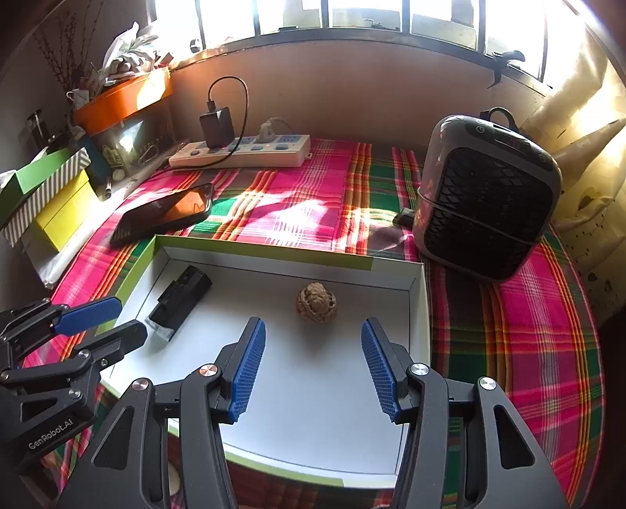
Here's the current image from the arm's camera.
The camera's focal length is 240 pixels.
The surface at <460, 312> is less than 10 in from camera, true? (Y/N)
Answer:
Y
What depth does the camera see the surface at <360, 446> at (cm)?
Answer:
~11.6 cm
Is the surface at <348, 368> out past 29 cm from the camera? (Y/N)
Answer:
N
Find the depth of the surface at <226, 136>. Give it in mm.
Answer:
~345 mm
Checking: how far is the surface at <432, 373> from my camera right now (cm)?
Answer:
~7.1 cm
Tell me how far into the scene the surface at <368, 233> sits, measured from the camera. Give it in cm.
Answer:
~23.3 cm
